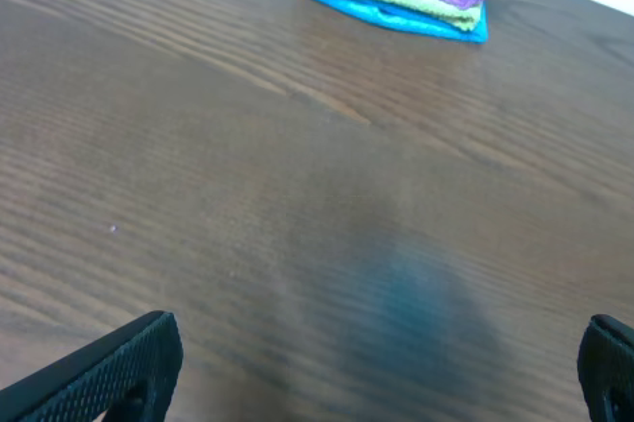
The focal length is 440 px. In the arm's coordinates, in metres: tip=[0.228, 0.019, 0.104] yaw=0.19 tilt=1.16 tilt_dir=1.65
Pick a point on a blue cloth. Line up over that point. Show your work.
Blue cloth: pixel (386, 15)
Spot straight below the gripper: below the image
Gap right in the image ≈ 0.035 m
Gap up in the image ≈ 0.316 m
Image right, in the arm's axes = (cos(yaw), sin(yaw)) = (cos(0.19), sin(0.19)) = (0.982, 0.189)
Image up, in the arm's axes = (-sin(yaw), cos(yaw)) = (-0.189, 0.982)
Move = gap right * image right + gap up * image up = 0.035 * (0.982, 0.189) + 0.316 * (-0.189, 0.982) = (-0.025, 0.317) m
New position = tip + move = (0.228, 0.019) + (-0.025, 0.317) = (0.203, 0.336) m
Length of the move = sqrt((-0.025)^2 + 0.317^2) = 0.318 m
Lined up already (within 0.02 m)? 0.318 >= 0.02, so no
